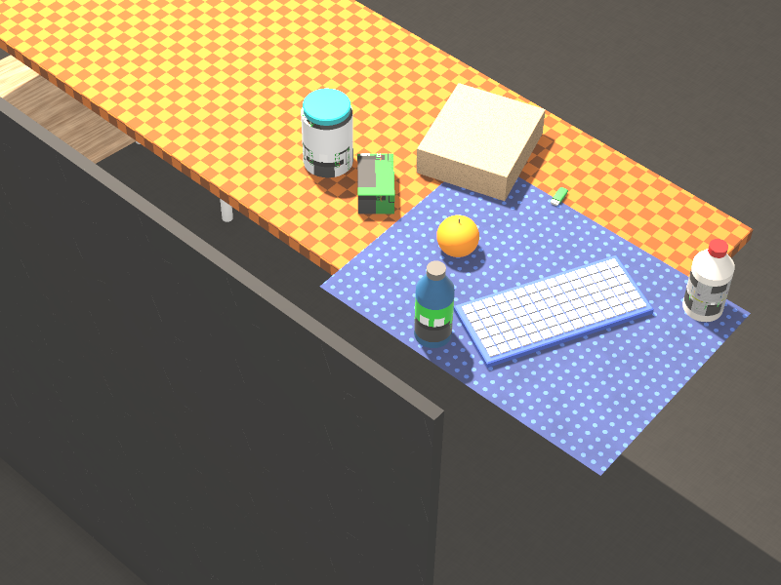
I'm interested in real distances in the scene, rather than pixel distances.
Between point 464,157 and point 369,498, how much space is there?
2.361ft

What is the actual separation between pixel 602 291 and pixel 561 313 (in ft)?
0.285

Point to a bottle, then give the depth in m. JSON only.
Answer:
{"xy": [433, 307], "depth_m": 2.355}

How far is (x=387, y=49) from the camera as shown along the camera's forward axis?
114.62 inches

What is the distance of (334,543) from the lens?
2.362 m

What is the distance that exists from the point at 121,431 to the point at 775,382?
5.306 feet

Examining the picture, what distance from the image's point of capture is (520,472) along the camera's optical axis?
11.100 ft

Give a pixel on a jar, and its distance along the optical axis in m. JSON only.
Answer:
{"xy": [327, 133], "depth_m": 2.591}

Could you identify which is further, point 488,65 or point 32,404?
point 488,65

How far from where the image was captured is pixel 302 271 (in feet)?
12.360

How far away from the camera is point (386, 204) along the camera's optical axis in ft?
8.551

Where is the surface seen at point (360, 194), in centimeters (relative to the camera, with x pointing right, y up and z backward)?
(-5.1, 16.8, -258.9)

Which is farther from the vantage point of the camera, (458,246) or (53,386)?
(53,386)

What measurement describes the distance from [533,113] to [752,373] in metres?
1.171

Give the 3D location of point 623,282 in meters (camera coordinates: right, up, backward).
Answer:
(0.386, 0.017, -2.506)

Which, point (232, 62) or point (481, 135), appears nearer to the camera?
point (481, 135)

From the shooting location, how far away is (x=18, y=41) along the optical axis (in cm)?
291.4

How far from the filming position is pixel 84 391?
2.748 m

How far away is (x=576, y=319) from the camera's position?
2.457 m
